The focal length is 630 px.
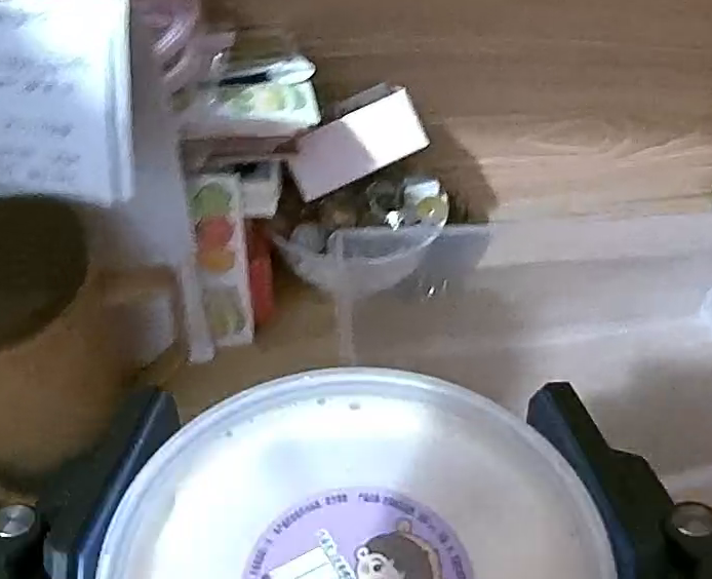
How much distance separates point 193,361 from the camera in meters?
0.337

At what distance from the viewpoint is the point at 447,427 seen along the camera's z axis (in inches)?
3.27

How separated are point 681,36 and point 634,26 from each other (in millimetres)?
43

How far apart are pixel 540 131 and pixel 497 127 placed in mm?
33

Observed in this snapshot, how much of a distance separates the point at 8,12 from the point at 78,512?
0.160 meters

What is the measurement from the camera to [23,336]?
0.664 feet

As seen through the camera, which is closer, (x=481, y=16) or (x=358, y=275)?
(x=358, y=275)

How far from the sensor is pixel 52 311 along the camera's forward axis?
21.2 cm

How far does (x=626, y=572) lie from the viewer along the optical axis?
7.0 centimetres

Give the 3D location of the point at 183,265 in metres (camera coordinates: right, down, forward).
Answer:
(-0.082, -0.011, 0.292)

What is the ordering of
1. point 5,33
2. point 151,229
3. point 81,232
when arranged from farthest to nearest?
point 151,229, point 81,232, point 5,33

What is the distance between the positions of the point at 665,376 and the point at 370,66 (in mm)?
255

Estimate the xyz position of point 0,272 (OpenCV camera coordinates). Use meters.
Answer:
(-0.136, -0.004, 0.215)

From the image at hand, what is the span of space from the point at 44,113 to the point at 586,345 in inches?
11.95

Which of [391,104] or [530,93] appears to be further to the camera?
[530,93]

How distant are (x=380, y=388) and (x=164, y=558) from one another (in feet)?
0.121

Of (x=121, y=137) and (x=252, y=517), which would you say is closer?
(x=252, y=517)

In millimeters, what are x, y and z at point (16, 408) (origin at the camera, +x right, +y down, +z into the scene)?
(-132, 49, 219)

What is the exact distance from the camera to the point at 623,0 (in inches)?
14.08

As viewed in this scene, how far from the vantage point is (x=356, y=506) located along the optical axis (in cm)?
7.9

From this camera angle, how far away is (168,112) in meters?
0.227

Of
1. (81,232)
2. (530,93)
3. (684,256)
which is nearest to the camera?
(81,232)

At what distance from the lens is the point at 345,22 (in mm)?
346
